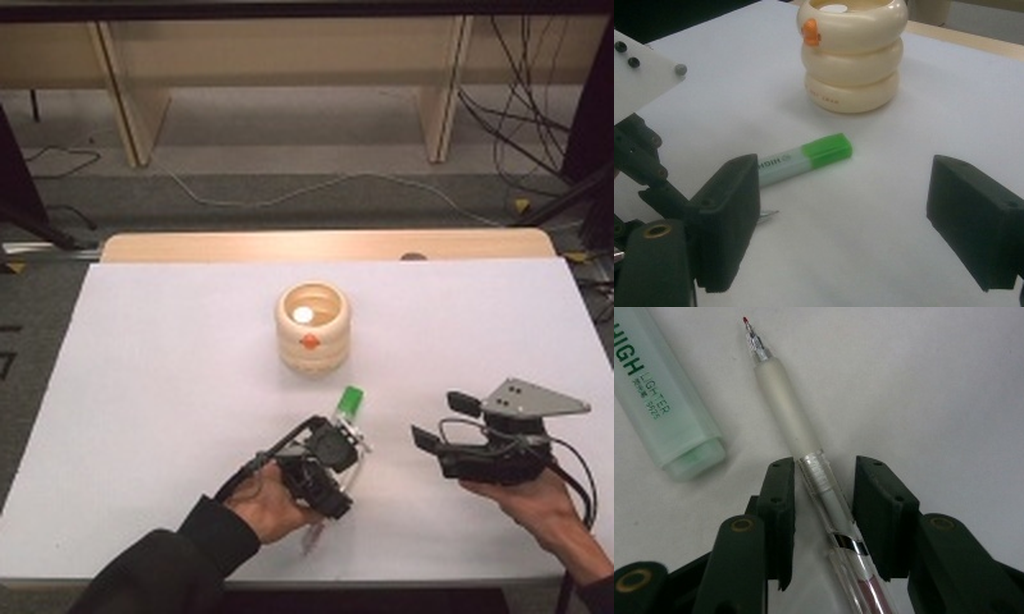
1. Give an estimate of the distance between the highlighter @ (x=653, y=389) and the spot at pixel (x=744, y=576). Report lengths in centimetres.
8 cm
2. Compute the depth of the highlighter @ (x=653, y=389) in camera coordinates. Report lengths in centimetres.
9 cm
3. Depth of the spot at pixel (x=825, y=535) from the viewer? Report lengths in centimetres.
11 cm
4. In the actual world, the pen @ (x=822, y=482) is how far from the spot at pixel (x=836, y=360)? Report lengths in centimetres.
6 cm
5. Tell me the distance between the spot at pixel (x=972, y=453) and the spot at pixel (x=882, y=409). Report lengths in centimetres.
4 cm
